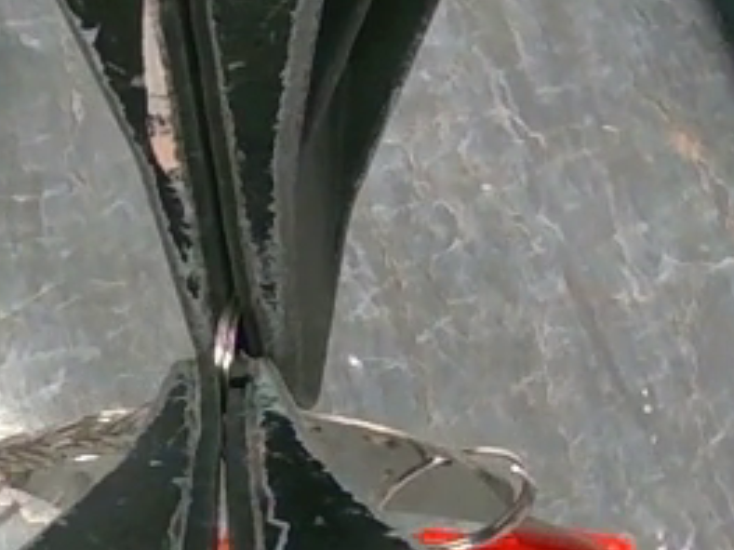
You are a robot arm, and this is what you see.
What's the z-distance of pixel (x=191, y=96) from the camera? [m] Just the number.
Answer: 0.135
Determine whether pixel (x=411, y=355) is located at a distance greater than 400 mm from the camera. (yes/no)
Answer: yes
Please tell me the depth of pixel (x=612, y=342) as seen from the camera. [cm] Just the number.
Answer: 55.4
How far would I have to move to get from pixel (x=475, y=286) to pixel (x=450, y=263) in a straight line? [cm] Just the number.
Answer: 1.5
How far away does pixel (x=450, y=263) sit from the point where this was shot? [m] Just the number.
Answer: 0.550
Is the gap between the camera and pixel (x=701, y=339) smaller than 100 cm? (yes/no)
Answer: yes
